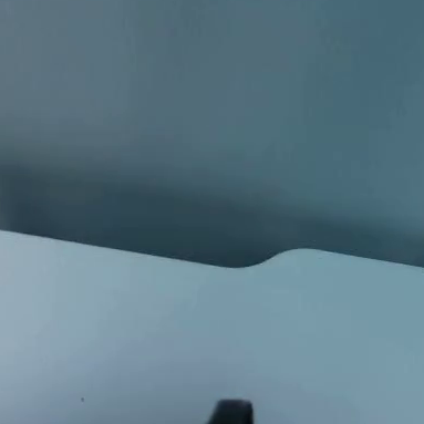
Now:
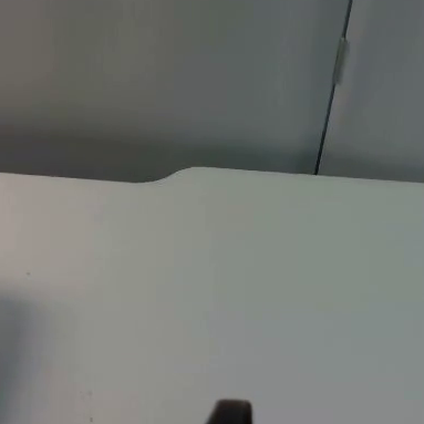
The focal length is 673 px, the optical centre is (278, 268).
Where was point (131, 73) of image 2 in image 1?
[234, 137]
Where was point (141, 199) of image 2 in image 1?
[230, 293]
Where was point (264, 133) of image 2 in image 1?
[396, 214]
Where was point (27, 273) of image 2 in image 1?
[81, 399]
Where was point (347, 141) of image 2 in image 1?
out of view
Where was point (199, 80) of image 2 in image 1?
[323, 152]
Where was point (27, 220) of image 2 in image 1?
[89, 315]
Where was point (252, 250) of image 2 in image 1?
[366, 387]
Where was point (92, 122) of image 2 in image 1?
[180, 181]
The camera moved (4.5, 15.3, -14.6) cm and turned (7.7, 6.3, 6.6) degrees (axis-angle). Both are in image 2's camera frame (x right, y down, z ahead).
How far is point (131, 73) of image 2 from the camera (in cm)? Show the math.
In image 1: (234, 137)
Lens distortion: small
With the camera's turn undone = (234, 137) rotated by (-7.7, -6.3, -6.6) degrees = (151, 238)
Parallax in y = 238 − 73 = 165 px
Pixels from centre = 238 − 268 = -30 px
Depth = (focal length × move down − pixels from centre × move ahead) / parallax = (673 × 15.3 − (-30) × (-14.6)) / 165 = (10296.9 − 438) / 165 = 9858.9 / 165 = 59.8 cm
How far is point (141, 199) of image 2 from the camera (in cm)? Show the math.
In image 1: (230, 293)
Lens distortion: small
With the camera's turn undone = (230, 293) rotated by (-7.7, -6.3, -6.6) degrees = (162, 395)
Parallax in y = 395 − 199 = 196 px
Pixels from centre = 395 − 268 = 127 px
Depth = (focal length × move down − pixels from centre × move ahead) / parallax = (673 × 15.3 − 127 × (-14.6)) / 196 = (10296.9 − (-1854.2)) / 196 = 12151.1 / 196 = 62.0 cm
